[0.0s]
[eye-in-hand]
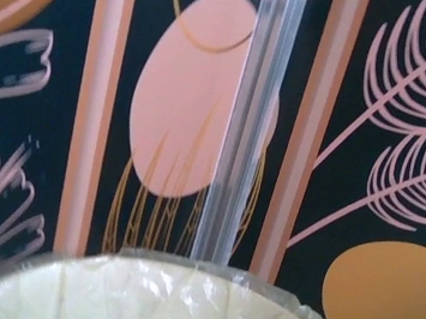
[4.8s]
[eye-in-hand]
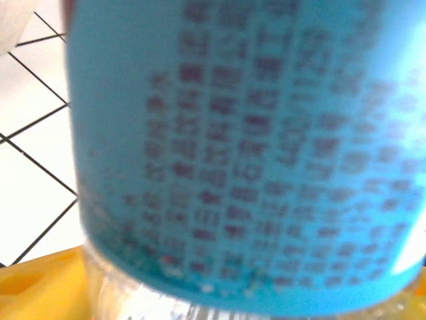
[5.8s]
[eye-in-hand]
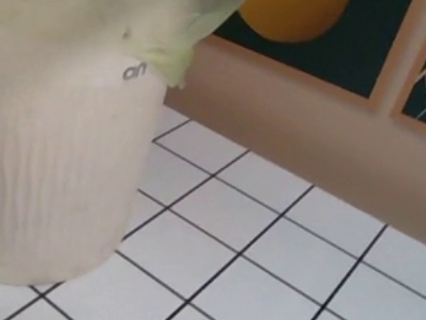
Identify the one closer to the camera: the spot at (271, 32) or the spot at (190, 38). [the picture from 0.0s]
the spot at (190, 38)
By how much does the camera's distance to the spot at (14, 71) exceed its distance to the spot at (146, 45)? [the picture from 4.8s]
29 cm
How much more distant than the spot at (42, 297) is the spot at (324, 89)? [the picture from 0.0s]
27 cm
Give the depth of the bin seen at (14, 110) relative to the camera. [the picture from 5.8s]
40 cm
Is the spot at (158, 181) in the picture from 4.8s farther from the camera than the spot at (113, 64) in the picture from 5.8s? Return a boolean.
false
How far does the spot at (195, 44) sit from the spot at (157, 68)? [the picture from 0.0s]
6 cm
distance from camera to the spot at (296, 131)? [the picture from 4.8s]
5 cm
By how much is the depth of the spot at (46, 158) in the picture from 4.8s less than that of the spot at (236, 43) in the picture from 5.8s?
53 cm
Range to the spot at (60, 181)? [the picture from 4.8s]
31 cm
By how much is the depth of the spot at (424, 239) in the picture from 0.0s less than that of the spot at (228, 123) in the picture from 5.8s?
35 cm
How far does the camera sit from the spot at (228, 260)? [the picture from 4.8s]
6 cm
